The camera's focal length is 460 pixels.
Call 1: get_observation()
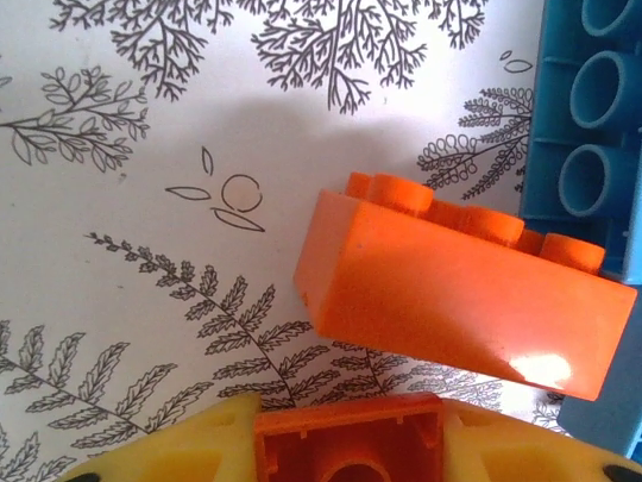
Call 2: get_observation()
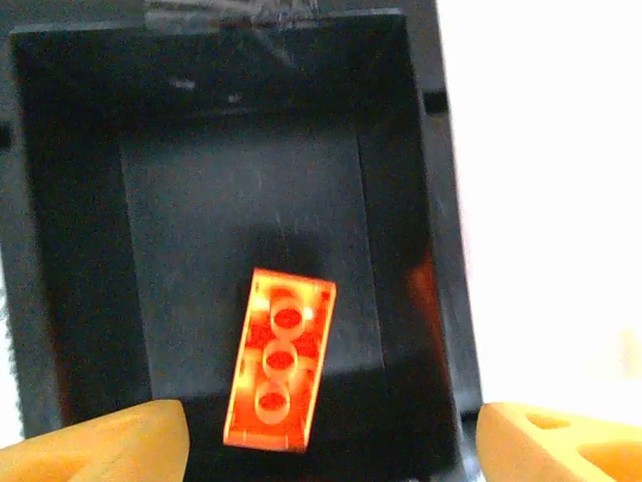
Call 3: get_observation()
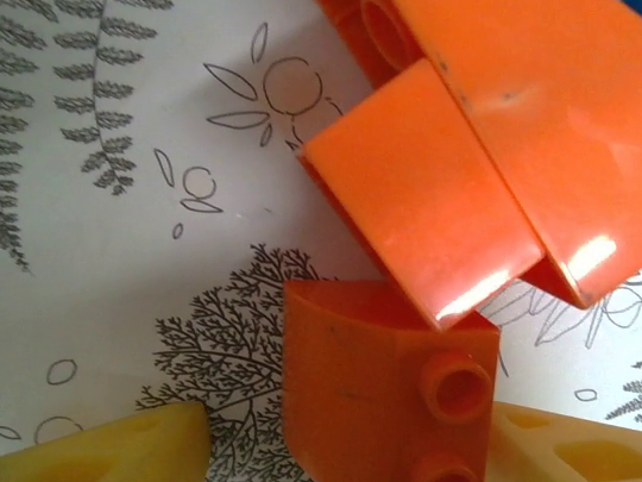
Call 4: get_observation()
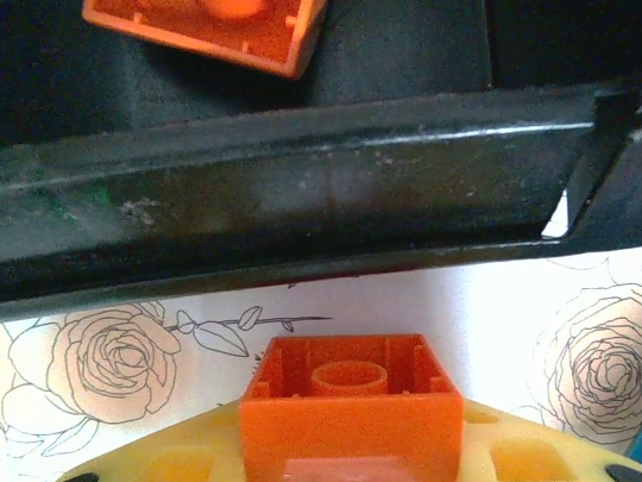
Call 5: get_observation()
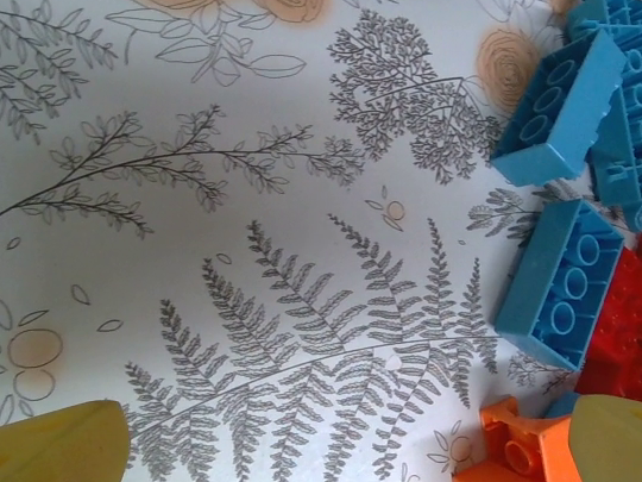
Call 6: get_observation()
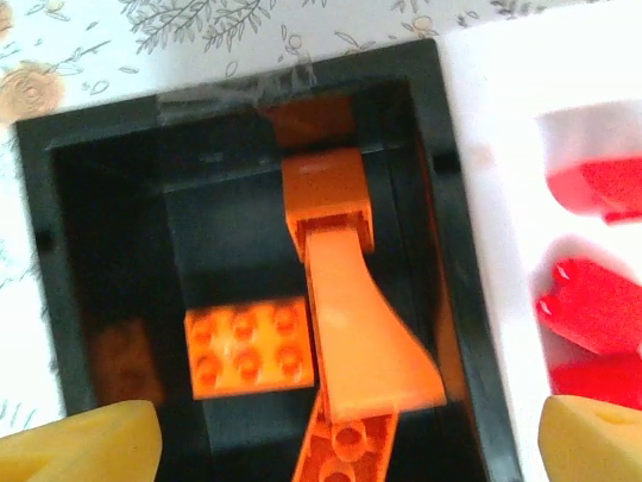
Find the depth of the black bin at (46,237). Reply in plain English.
130 millimetres from the camera.
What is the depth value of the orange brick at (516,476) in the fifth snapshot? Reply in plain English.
About 171 millimetres.
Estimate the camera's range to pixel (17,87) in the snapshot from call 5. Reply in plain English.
I'd estimate 135 millimetres.
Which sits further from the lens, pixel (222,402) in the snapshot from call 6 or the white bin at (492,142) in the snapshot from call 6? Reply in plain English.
That's pixel (222,402) in the snapshot from call 6.
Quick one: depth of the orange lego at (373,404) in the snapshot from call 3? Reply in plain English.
It's roughly 68 millimetres from the lens.
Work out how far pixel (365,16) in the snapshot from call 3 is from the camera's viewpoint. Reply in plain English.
Estimated at 71 millimetres.
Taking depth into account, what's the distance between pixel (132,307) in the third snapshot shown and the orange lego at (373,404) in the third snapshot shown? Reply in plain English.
Approximately 50 millimetres.
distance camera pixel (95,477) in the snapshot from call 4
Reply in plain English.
Around 64 millimetres.
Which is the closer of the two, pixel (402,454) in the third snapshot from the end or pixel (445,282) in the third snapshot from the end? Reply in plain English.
It looks like pixel (402,454) in the third snapshot from the end is nearer.
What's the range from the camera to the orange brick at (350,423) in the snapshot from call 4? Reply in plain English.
Roughly 65 millimetres from the viewpoint.
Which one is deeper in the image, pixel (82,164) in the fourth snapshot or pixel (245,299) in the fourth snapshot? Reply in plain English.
Pixel (245,299) in the fourth snapshot is farther.
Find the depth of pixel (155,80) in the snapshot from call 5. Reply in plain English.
Its depth is about 149 millimetres.
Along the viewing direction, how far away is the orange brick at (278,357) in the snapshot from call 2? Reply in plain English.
Its depth is about 172 millimetres.
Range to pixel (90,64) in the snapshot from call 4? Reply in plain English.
Looks like 91 millimetres.
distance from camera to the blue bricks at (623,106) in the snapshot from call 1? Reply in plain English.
Looks like 74 millimetres.
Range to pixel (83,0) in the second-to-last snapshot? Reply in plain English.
143 millimetres or so.
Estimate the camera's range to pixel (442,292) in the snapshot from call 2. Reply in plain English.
It's about 127 millimetres away.
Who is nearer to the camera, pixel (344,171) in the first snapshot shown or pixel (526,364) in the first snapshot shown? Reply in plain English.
The closer one is pixel (526,364) in the first snapshot shown.
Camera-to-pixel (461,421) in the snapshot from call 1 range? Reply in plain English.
77 millimetres from the camera.
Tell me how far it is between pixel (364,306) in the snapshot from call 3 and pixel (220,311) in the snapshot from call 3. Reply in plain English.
My estimate is 31 millimetres.
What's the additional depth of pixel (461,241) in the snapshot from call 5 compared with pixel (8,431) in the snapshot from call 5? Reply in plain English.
About 112 millimetres further away.
